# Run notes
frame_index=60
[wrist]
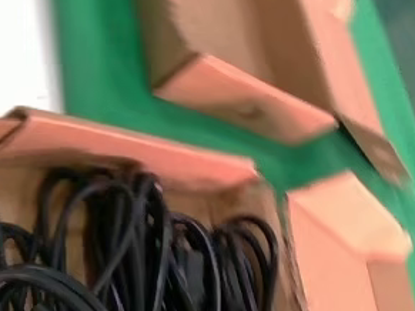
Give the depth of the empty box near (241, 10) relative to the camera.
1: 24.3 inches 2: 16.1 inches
1
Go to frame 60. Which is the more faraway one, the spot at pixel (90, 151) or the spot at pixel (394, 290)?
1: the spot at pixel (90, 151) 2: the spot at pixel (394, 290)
2
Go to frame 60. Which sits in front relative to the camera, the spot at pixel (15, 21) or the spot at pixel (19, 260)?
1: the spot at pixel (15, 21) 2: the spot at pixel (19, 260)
2
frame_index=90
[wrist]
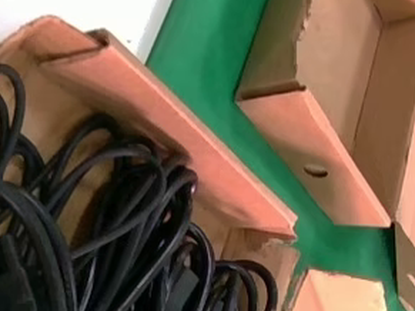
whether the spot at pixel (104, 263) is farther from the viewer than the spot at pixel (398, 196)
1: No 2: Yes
1
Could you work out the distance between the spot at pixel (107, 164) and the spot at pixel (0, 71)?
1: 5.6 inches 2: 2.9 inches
2
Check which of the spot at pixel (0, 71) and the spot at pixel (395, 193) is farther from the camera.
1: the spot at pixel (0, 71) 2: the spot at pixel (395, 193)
2
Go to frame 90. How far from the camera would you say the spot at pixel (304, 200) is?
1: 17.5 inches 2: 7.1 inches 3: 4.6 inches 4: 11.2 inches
1
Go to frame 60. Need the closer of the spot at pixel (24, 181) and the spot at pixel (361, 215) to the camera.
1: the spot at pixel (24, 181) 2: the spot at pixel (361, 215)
1
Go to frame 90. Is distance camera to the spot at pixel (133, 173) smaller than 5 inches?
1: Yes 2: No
2
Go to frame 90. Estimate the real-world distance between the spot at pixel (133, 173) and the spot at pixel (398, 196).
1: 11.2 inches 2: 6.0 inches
1
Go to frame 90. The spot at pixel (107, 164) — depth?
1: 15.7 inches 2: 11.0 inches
2
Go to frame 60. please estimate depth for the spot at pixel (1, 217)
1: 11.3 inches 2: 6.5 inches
1
